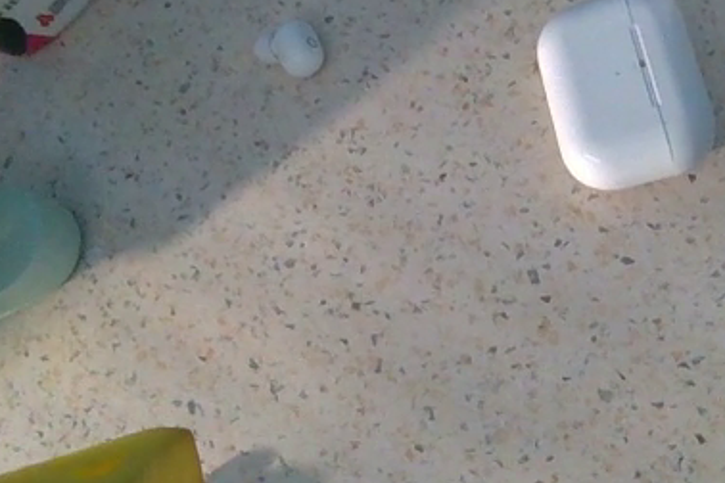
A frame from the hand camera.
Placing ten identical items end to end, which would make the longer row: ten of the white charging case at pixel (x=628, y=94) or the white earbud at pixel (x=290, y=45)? the white charging case
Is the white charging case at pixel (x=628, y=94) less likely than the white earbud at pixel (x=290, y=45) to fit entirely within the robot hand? yes
